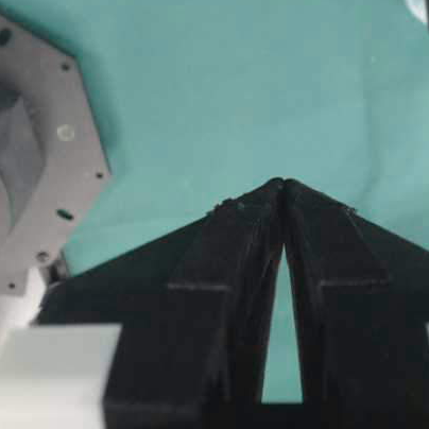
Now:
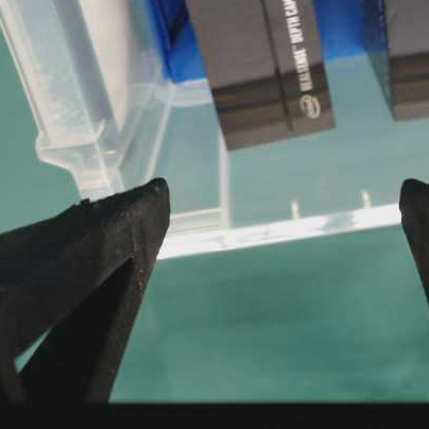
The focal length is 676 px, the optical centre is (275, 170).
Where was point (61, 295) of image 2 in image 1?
on the gripper
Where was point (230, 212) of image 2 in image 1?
out of view
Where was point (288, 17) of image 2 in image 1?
out of view
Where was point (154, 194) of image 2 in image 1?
on the gripper
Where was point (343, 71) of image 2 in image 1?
out of view
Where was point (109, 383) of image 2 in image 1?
on the gripper
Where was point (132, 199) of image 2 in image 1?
on the gripper
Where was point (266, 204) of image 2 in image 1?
out of view
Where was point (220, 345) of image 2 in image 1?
out of view
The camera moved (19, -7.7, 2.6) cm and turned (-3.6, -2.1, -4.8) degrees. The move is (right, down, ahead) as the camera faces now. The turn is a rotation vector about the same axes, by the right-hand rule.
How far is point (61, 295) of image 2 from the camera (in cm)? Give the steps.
Same point in image 1: it moves with the camera, so can't triangulate
Depth by eye ≈ 10.8 cm
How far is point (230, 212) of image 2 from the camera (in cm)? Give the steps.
Same point in image 1: out of view, so can't triangulate
Depth by eye ≈ 28.9 cm
